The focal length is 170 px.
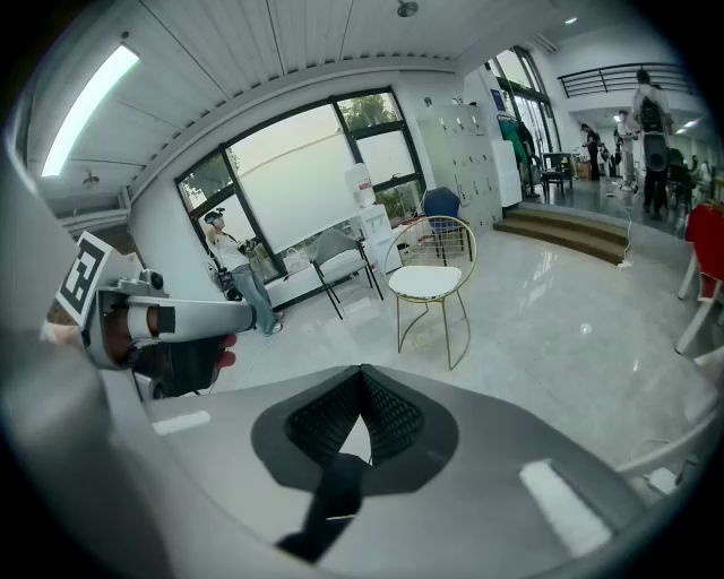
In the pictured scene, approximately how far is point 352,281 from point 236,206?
199.2 cm

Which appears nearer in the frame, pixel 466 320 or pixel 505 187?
pixel 466 320

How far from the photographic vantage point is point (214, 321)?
0.338 ft

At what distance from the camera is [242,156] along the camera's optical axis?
173.9 cm

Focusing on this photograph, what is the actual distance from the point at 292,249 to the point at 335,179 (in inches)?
46.77

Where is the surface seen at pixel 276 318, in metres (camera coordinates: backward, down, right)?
(-2.100, 0.446, -1.128)

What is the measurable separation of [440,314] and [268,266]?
7.958 feet

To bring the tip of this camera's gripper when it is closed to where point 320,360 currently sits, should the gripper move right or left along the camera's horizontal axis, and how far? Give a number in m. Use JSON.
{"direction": "left", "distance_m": 0.326}

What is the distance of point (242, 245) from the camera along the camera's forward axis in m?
1.599

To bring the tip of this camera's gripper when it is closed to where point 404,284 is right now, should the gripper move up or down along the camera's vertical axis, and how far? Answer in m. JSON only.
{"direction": "up", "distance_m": 0.054}

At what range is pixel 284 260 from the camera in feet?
7.701

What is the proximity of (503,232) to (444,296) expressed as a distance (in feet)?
7.177

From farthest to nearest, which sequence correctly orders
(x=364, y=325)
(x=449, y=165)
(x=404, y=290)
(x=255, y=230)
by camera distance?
(x=255, y=230) → (x=449, y=165) → (x=364, y=325) → (x=404, y=290)

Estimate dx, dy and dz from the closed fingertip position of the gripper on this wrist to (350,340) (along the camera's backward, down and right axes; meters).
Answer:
(-1.265, 0.414, -0.092)

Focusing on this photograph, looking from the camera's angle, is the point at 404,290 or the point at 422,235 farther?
the point at 422,235

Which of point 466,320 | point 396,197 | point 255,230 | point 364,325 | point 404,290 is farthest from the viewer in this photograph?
point 396,197

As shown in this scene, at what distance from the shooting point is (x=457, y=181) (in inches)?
70.29

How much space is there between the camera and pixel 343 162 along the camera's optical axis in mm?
2076

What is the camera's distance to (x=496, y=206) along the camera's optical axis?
200.7cm

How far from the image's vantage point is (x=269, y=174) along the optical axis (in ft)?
6.371

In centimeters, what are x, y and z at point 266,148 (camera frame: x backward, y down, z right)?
(-178.6, -185.2, -130.3)

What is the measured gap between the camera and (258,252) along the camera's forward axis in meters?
2.327

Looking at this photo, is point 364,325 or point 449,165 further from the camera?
point 449,165

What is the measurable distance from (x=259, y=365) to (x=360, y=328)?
3.554 feet

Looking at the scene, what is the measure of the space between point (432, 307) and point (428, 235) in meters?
1.232

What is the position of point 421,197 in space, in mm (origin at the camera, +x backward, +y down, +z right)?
(-2559, -1437, 974)

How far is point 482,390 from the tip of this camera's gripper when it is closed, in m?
0.972
